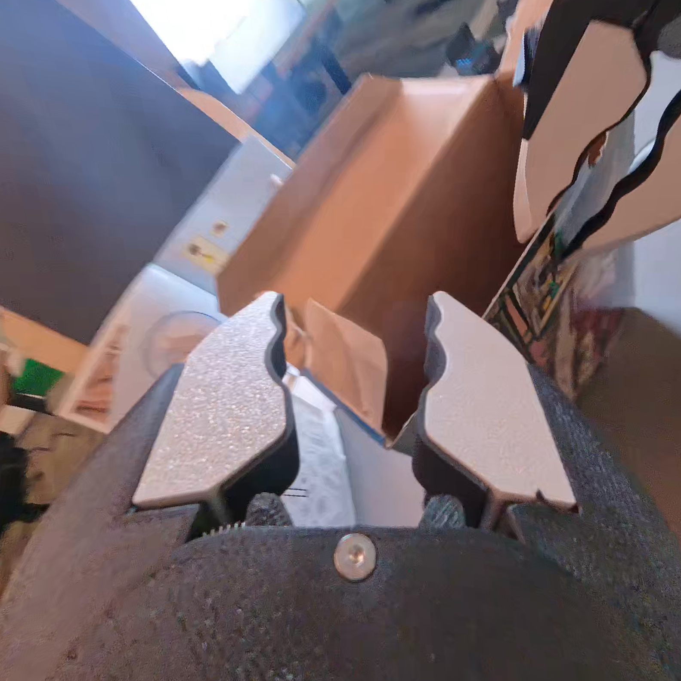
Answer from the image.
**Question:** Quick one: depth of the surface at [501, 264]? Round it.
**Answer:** about 10 inches

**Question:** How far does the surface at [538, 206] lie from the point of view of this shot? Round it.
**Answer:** about 6 inches

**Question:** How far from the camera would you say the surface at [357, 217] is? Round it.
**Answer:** about 9 inches

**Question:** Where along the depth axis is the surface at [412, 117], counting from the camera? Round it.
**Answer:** about 9 inches

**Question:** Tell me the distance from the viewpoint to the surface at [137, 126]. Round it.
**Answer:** about 15 inches

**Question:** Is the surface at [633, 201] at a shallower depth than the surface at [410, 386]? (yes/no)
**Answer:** yes

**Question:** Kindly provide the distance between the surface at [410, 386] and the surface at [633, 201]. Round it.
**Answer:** about 7 inches

